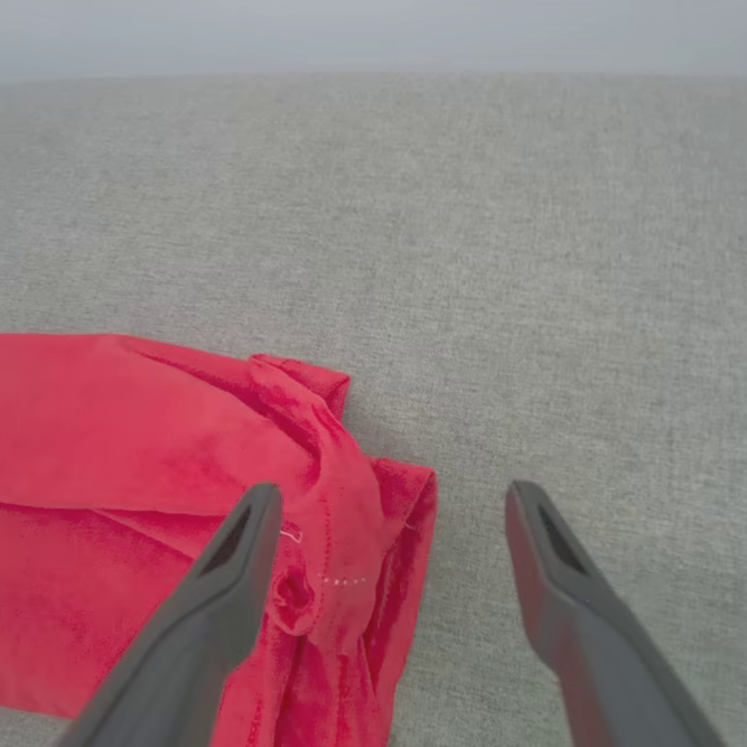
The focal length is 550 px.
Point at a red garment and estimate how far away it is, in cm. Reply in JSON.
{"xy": [28, 466], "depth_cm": 20.3}
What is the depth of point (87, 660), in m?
0.19
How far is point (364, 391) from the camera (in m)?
0.22
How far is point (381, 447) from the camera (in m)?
0.21
